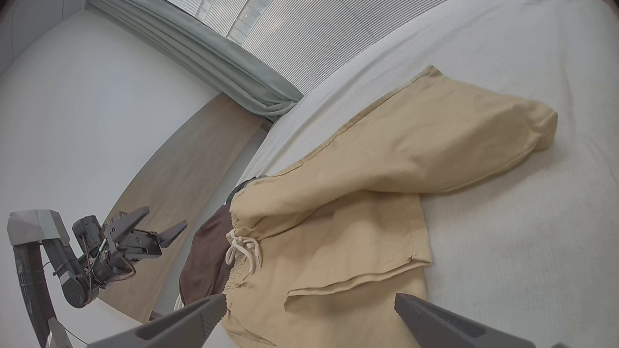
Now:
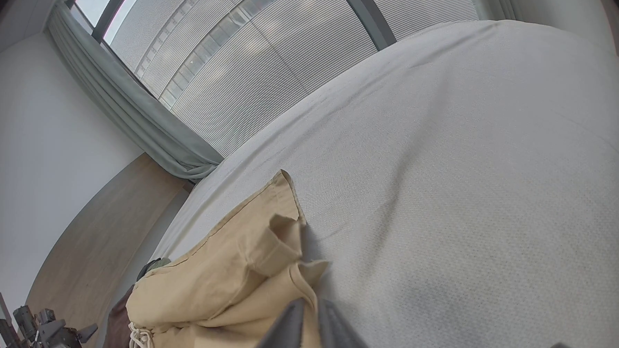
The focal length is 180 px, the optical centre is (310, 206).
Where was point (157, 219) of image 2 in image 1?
[238, 154]
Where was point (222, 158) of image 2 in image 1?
[302, 94]
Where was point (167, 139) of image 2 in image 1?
[244, 77]
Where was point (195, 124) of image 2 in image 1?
[272, 61]
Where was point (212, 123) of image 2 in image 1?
[291, 60]
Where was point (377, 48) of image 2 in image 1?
out of view
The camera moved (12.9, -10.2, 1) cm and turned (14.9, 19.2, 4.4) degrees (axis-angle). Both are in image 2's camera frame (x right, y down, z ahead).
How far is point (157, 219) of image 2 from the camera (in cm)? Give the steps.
In image 1: (238, 154)
Lens distortion: too large to triangulate
Depth by eye ≈ 89.4 cm
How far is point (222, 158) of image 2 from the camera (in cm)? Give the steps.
In image 1: (302, 94)
Lens distortion: too large to triangulate
Depth by eye ≈ 121.0 cm
